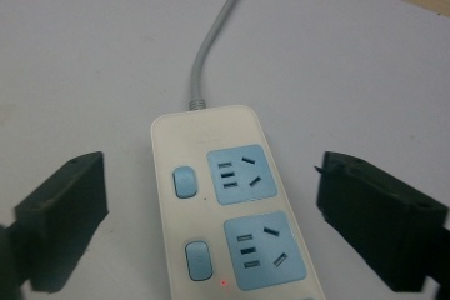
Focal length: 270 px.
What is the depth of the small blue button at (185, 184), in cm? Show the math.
Real size ≈ 1.9 cm
Opposite edges: (182, 166), (188, 198)
Size in pixels = sqrt((188 - 182)^2 + (198 - 166)^2) = 33 px
Depth = focal length * real size / size in pixels = 270 * 1.9 / 33 = 15.5 cm
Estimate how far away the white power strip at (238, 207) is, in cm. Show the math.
Real size ≈ 6.9 cm
Opposite edges: (161, 217), (287, 201)
Size in pixels = sqrt((287 - 161)^2 + (217 - 201)^2) = 127 px
Depth = focal length * real size / size in pixels = 270 * 6.9 / 127 = 14.7 cm
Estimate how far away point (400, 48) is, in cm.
25.6
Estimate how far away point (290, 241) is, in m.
0.136
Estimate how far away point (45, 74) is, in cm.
24.0
